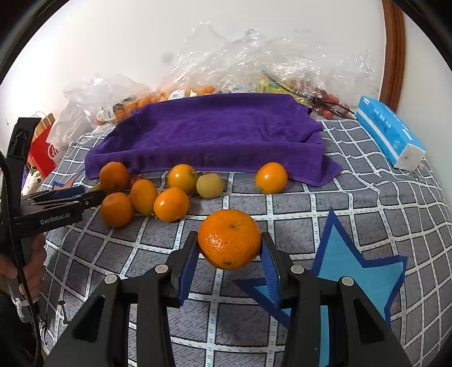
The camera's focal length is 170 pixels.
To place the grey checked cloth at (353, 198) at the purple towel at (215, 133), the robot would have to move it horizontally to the left in the image.
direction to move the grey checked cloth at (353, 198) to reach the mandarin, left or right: left
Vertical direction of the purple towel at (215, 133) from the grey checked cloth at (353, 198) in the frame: up
